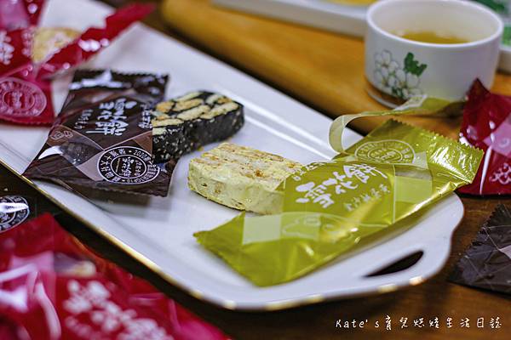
What's the real length of the circular logo on wrapper at (x=127, y=166), longest dimension? Round it.
1 inch

How far off is the brown wrapper package at (x=106, y=136) from whoever took this picture? Round it.
17 inches

Based on this photo, what's the distance between the green tea in cup at (x=430, y=36) and the black sesame nougat bar at (x=192, y=123)? Round it.
6 inches

Is the width of the black sesame nougat bar at (x=192, y=123) above 1.8 inches?
nope

For this image, determine the depth of the black sesame nougat bar at (x=192, y=123). Round it.
17 inches

Before I do anything, I need to know how wide the brown wrapper package at (x=106, y=136) is. Round it.
2 inches

